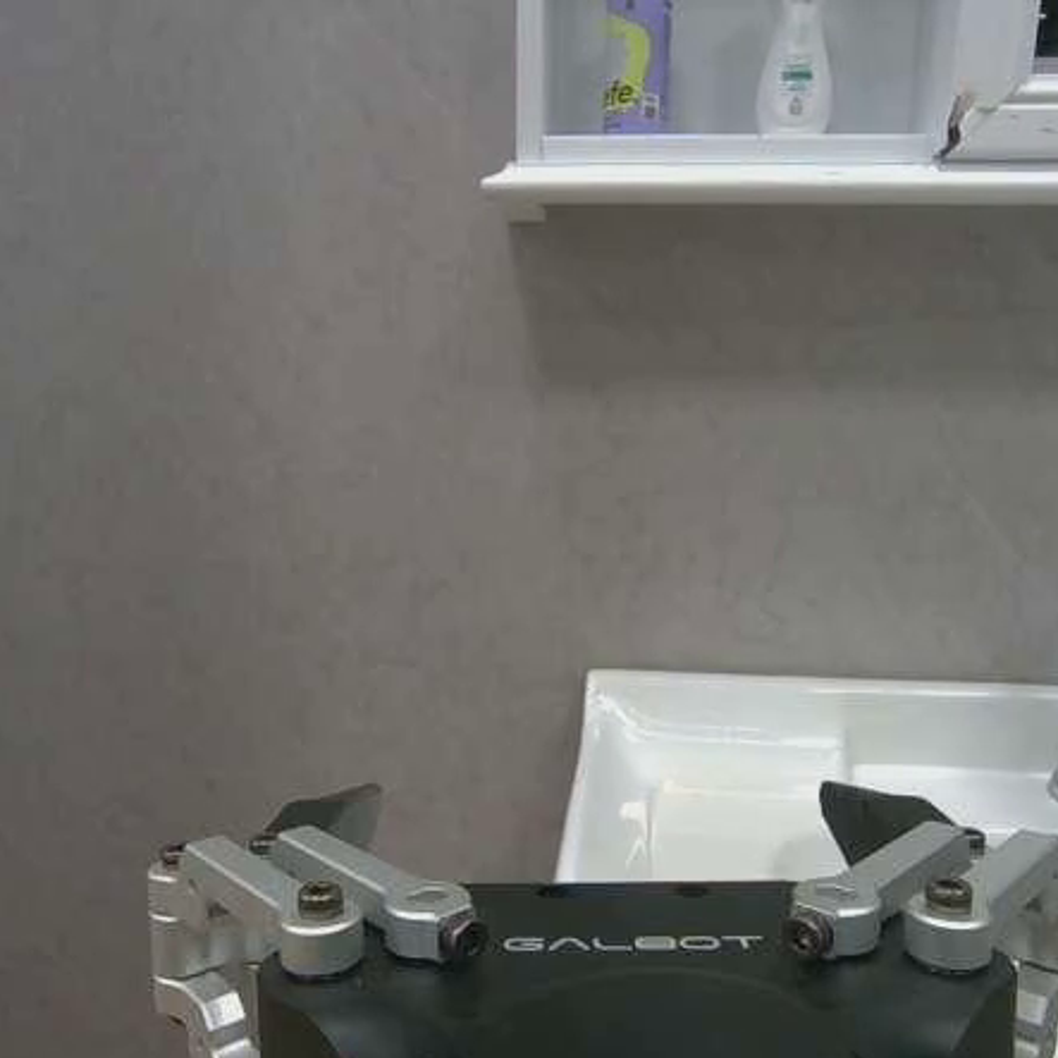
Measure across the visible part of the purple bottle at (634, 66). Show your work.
Actual size: about 4.0 cm
Edge pixels: (608, 66), (668, 67)
Size in the image = sqrt((668 - 608)^2 + (67 - 66)^2) = 60 px
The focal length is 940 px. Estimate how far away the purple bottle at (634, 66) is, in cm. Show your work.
Distance from the camera = focal length * actual size / size in the image = 940 * 4.0 / 60 = 62.7 cm
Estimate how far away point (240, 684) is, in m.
0.86
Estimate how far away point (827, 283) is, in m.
0.72
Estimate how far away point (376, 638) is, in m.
0.83
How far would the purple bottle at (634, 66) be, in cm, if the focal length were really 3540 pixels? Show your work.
Distance from the camera = focal length * actual size / size in the image = 3540 * 4.0 / 60 = 236.0 cm
